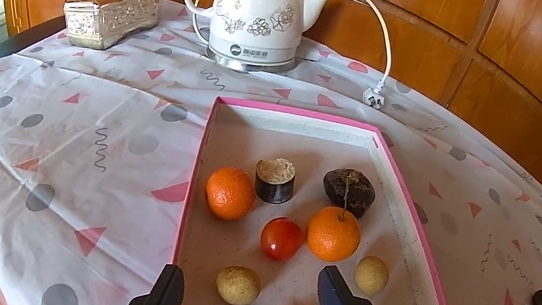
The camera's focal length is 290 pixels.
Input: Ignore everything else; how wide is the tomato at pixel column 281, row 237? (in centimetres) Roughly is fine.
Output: about 3cm
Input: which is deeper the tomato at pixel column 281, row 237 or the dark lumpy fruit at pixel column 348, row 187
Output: the dark lumpy fruit
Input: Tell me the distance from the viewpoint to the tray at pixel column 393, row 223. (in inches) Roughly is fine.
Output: about 10in
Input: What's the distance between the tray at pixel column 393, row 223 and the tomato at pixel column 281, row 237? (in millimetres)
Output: about 127mm
